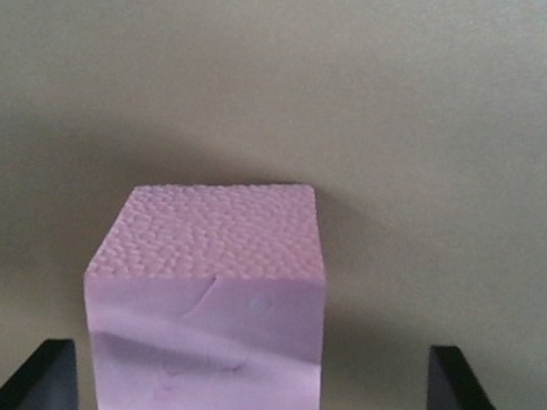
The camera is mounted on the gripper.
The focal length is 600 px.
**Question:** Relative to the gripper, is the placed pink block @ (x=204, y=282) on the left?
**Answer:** Yes.

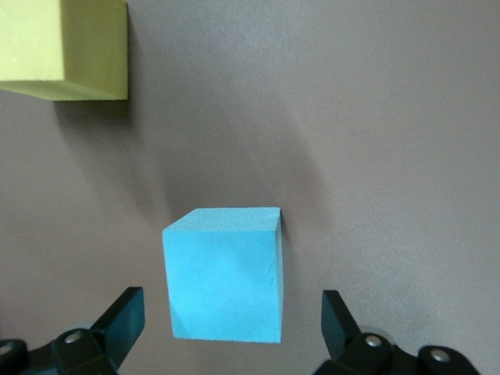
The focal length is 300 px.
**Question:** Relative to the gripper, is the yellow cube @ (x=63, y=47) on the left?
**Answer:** Yes.

